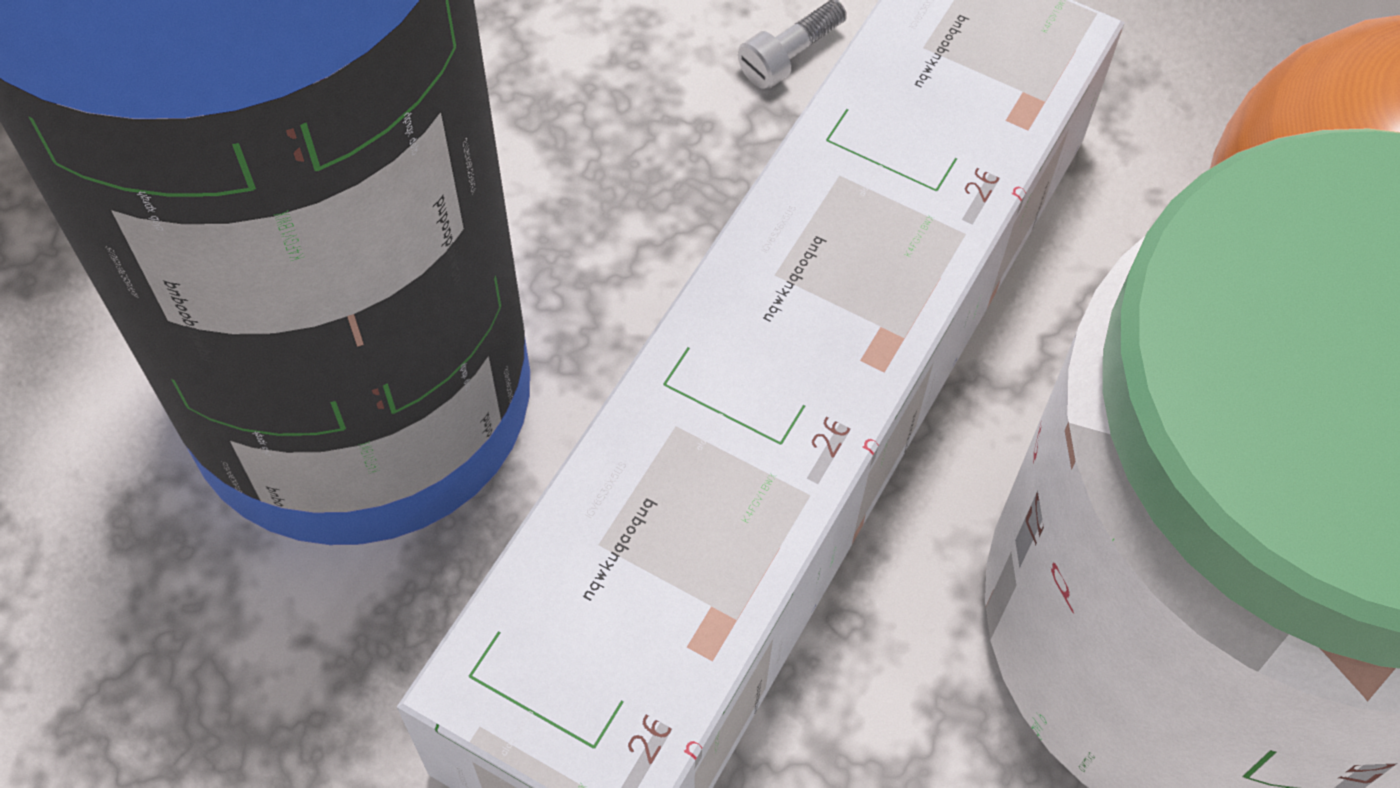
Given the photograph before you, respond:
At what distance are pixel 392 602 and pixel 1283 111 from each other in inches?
7.22

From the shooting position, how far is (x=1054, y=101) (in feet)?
1.034

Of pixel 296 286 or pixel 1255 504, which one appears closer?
pixel 1255 504

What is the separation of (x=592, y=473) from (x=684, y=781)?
0.175ft

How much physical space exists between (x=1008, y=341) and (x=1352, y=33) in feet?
0.280

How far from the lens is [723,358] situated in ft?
0.943

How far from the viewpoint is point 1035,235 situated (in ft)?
1.141

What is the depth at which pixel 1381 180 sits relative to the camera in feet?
0.770

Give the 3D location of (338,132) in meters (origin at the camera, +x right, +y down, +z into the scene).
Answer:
(-0.046, -0.033, 0.212)

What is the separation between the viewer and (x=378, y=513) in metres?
0.302

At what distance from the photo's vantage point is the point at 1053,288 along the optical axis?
34.2cm

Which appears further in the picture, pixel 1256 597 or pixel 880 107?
pixel 880 107

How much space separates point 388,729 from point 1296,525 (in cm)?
16.2

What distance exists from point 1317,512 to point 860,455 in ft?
0.282

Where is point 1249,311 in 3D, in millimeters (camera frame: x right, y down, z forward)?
(74, -11, 224)

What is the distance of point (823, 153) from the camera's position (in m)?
0.309

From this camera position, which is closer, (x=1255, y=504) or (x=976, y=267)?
(x=1255, y=504)

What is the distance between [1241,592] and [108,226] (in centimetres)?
15.7

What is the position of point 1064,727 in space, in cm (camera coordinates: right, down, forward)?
(6.1, 5.6, 27.7)

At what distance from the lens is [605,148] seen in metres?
0.357

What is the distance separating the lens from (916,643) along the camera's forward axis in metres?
0.304

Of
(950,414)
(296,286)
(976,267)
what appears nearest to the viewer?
(296,286)

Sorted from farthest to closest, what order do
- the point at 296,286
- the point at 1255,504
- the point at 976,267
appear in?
the point at 976,267, the point at 296,286, the point at 1255,504
